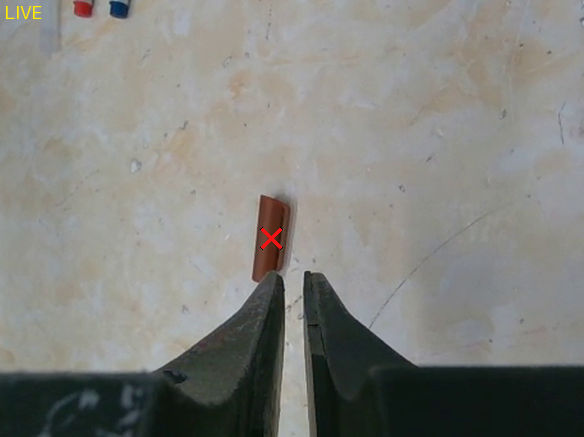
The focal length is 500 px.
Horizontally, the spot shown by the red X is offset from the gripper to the left.
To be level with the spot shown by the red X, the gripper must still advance 0.068 m.
